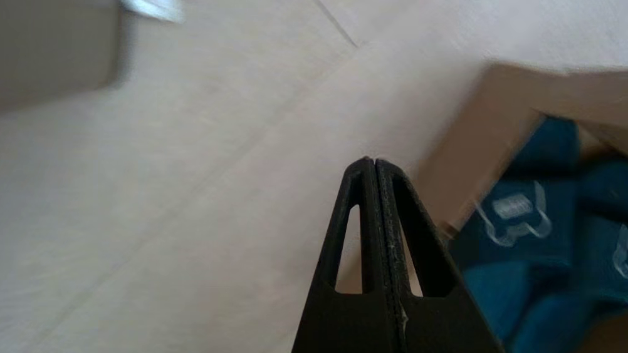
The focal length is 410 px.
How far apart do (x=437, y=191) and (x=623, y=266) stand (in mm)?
217

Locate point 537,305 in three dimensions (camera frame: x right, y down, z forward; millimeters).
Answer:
(266, 154, 460)

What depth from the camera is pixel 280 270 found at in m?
0.481

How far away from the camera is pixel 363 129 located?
0.432 meters

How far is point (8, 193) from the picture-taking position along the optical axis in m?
0.440

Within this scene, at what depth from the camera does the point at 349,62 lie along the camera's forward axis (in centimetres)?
41.1

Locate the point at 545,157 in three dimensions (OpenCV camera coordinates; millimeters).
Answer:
(238, -20, 402)

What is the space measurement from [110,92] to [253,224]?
0.645 ft

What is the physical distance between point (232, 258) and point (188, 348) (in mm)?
140

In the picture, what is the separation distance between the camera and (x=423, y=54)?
40.9cm

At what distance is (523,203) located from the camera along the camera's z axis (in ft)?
1.272

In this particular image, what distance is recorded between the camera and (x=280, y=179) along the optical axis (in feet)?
1.466

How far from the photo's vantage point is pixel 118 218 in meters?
0.454

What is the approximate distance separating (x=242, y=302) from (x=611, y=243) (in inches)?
16.44

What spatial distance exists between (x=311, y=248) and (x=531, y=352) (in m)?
0.315

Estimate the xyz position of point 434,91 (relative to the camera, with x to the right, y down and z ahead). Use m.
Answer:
(0.127, -0.090, 0.421)

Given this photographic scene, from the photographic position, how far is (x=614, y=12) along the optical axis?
0.391 metres

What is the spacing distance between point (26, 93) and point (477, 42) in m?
0.448
